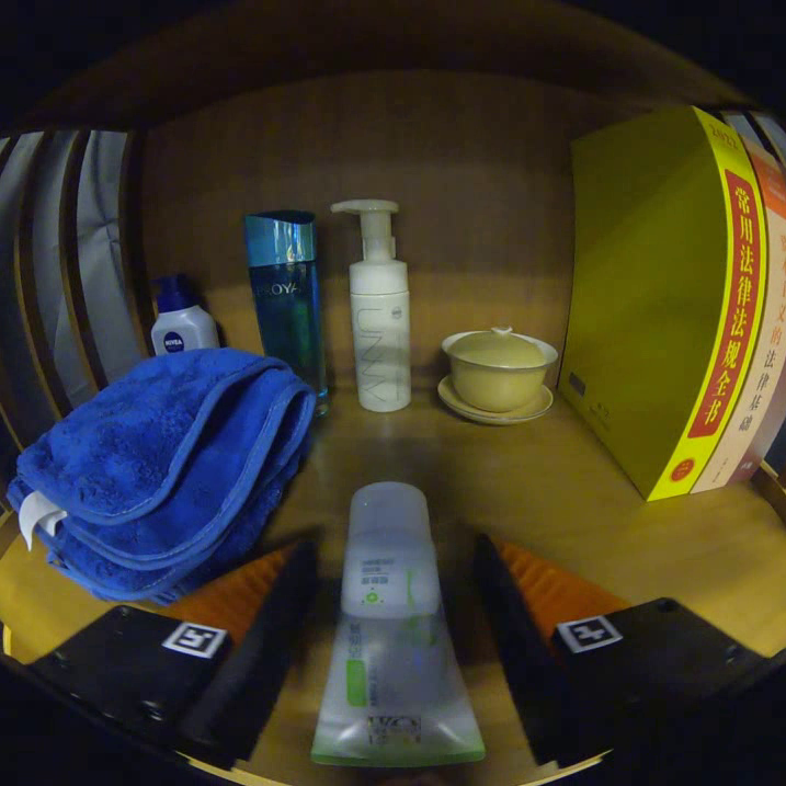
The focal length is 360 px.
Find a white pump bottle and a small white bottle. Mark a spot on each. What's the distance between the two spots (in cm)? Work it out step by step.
White pump bottle: at (379, 312), depth ≈ 24.9 cm
Small white bottle: at (184, 326), depth ≈ 26.6 cm
Difference across the image ≈ 17.1 cm
Depth difference = 26.6 - 24.9 = 1.7 cm
Straight-line distance = √(difference across the image² + depth difference²) = √(17.1² + 1.7²) = 17.2 cm
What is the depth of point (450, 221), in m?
0.246
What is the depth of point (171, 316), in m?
0.262
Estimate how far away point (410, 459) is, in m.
0.229
